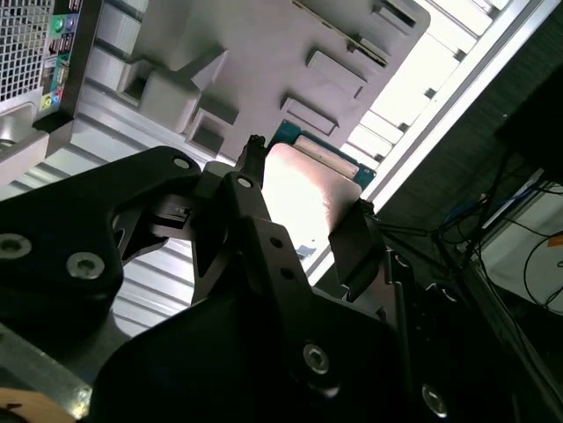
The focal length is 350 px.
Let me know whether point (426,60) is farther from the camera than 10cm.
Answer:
yep
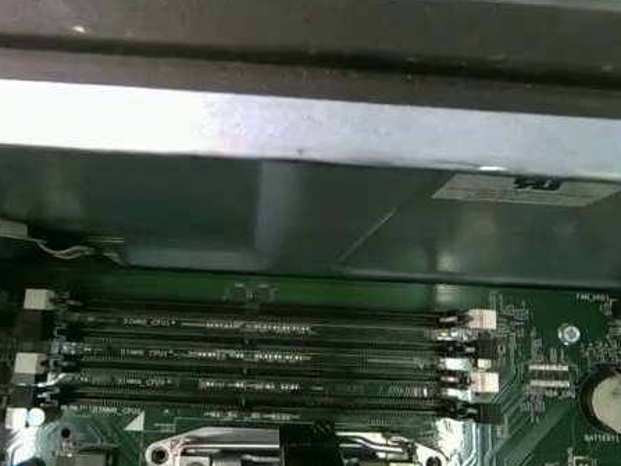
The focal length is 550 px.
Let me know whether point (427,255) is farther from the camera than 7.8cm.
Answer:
yep
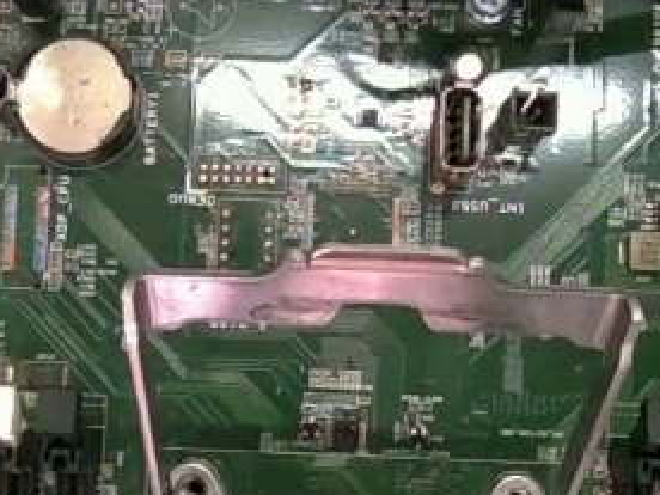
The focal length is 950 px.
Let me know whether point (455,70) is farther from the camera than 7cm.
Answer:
yep
